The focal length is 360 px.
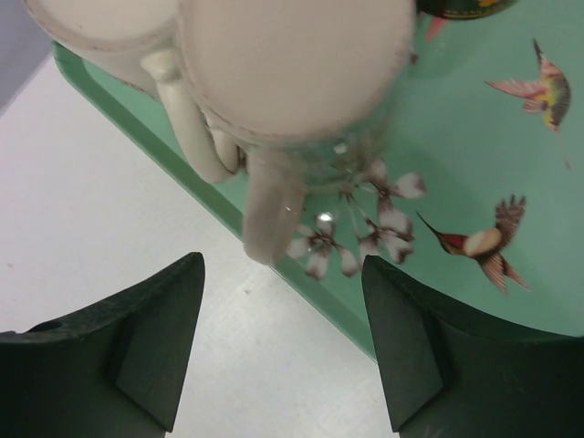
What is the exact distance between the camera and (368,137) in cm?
13.6

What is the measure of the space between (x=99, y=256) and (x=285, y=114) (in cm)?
22.8

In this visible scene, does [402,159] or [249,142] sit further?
[402,159]

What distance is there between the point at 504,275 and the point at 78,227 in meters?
0.31

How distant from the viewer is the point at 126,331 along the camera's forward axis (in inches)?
3.05

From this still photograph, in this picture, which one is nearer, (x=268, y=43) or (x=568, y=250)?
(x=268, y=43)

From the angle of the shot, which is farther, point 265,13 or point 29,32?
point 29,32

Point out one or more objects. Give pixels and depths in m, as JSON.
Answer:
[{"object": "cream mug", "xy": [292, 63], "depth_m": 0.105}, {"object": "green tray", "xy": [474, 292], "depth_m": 0.232}]

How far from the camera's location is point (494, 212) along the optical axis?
0.754 ft

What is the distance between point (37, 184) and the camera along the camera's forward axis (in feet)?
0.92

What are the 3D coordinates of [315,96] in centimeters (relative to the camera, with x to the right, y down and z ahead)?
(0.7, -3.5, 10.4)

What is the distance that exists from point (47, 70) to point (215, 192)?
0.557 feet

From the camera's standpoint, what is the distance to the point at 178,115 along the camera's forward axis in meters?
0.17

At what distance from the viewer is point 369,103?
4.09 inches

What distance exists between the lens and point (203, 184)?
25.7 cm

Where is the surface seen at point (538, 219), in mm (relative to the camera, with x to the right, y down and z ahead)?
(158, 1, 226)

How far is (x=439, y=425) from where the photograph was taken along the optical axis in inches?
3.10

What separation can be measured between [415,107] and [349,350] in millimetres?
170
